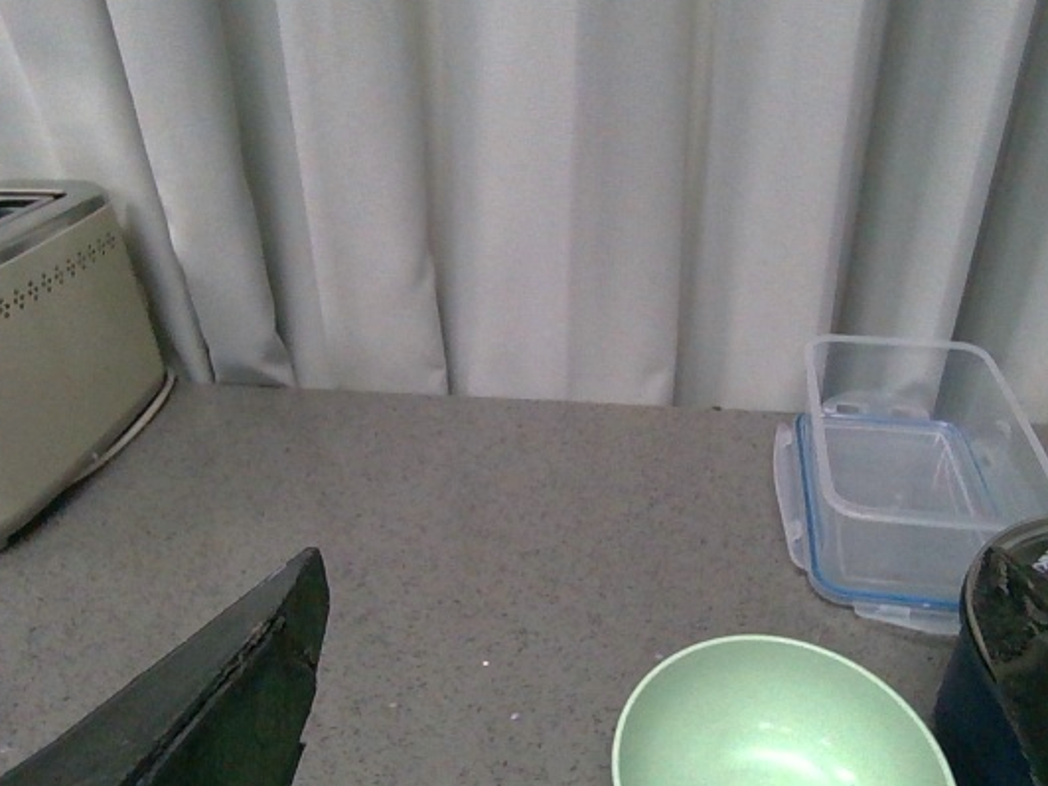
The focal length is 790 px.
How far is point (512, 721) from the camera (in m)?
0.388
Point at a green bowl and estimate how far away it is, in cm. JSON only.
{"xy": [788, 761], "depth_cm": 35.9}
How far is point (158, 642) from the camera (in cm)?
43.5
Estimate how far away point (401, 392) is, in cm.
65.7
